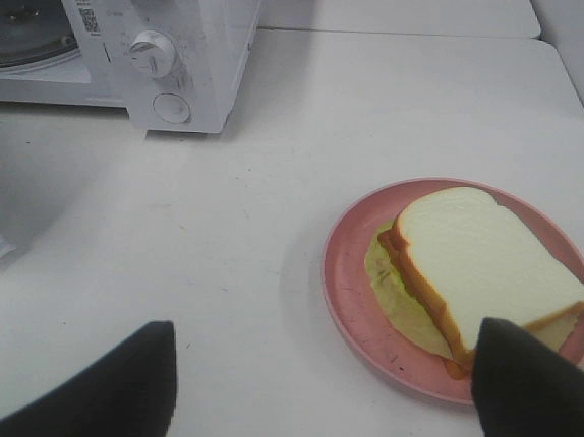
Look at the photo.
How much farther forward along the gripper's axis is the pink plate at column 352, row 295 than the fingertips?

approx. 10.3 in

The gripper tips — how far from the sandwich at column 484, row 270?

approx. 10.9 in

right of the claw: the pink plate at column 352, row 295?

yes

